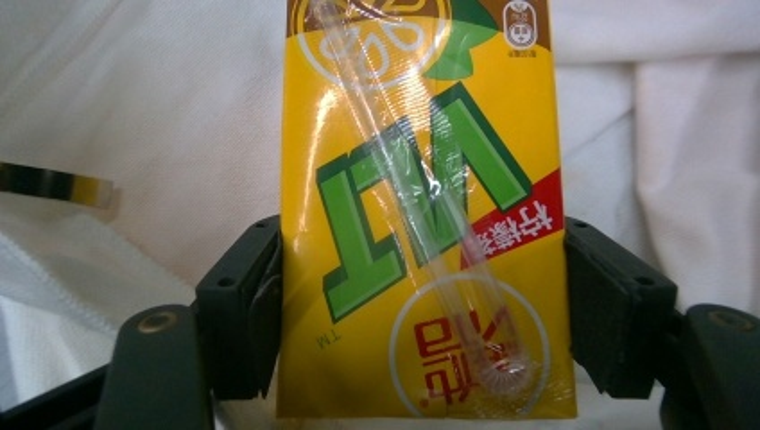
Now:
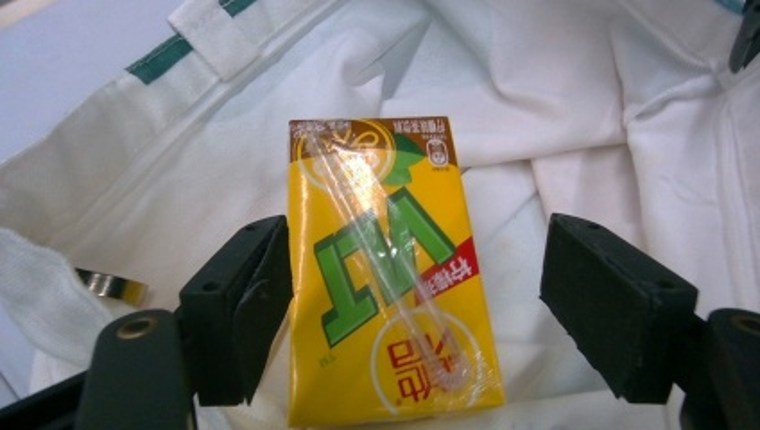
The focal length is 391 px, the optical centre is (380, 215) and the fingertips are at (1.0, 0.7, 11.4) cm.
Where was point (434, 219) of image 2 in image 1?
[503, 138]
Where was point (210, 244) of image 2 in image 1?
[196, 138]
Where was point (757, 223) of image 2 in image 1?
out of view
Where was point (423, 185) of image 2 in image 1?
[491, 80]
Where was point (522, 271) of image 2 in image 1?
[589, 214]
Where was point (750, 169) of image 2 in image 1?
out of view
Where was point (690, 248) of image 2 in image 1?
out of view
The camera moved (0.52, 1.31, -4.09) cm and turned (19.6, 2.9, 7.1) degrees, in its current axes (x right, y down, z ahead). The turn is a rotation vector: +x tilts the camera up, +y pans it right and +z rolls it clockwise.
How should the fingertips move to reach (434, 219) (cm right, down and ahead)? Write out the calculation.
In image 1: (503, 138)
Lens distortion: small
Without the rotation = (503, 138) rotated by (-19.6, -2.9, -7.1) degrees = (478, 260)
Disparity in x = 478 - 434 = 44 px
Pixels from centre = 478 - 380 = 98 px
Depth = (focal length * move right - pixels from centre * move ahead) / disparity = (391 * 0.52 - 98 * (-4.09)) / 44 = (203.32 - (-400.82)) / 44 = 604.14 / 44 = 13.7 cm
Right of the camera = (x - centre x) * depth / focal length = (434 - 380) * 13.7 / 391 = 1.9 cm
Down from the camera = (y - centre y) * depth / focal length = (219 - 215) * 13.7 / 391 = 0.1 cm
From the fingertips = (right, down, depth) - fingertips = (1.9, 0.1, 13.7) - (1.0, 0.7, 11.4) = (0.9, -0.6, 2.3) cm
Would the fingertips close on that exact spot? no
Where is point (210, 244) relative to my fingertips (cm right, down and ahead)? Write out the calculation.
In image 1: (196, 138)
Lens distortion: small
Without the rotation = (196, 138) rotated by (-19.6, -2.9, -7.1) degrees = (171, 298)
Disparity in y = 298 - 244 = 54 px
Pixels from centre = 298 - 215 = 83 px
Depth = (focal length * move down - pixels from centre * move ahead) / disparity = (391 * 1.31 - 83 * (-4.09)) / 54 = (512.21 - (-339.47)) / 54 = 851.68 / 54 = 15.8 cm
Right of the camera = (x - centre x) * depth / focal length = (210 - 380) * 15.8 / 391 = -6.9 cm
Down from the camera = (y - centre y) * depth / focal length = (244 - 215) * 15.8 / 391 = 1.2 cm
From the fingertips = (right, down, depth) - fingertips = (-6.9, 1.2, 15.8) - (1.0, 0.7, 11.4) = (-7.9, 0.5, 4.4) cm
Would the fingertips close on that exact spot? no
